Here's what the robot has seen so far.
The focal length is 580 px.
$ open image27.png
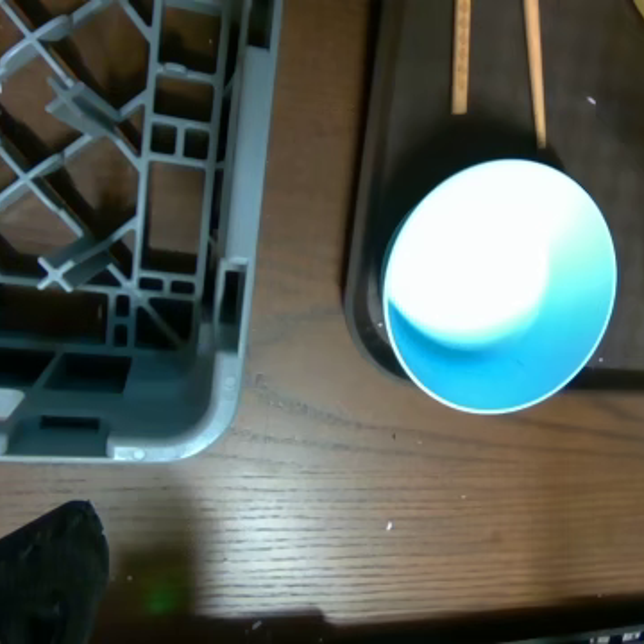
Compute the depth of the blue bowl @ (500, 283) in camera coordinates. 0.318 metres
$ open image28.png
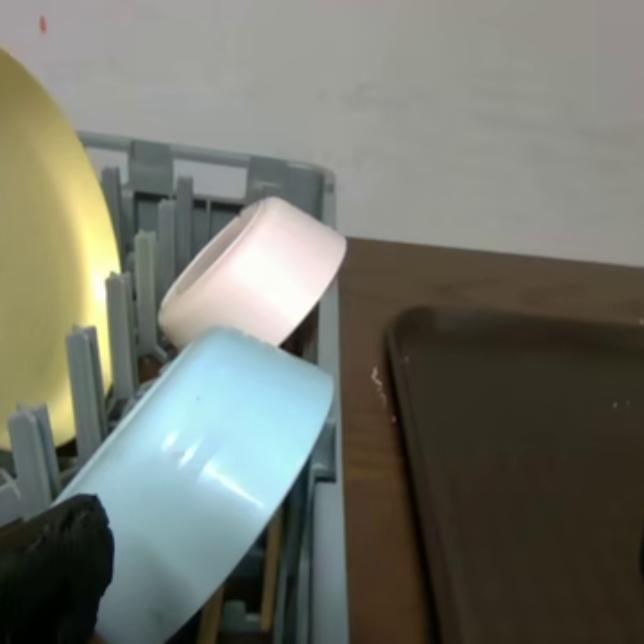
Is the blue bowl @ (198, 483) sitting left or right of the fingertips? Left
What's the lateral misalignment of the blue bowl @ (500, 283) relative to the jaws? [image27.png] Right 0.071 metres
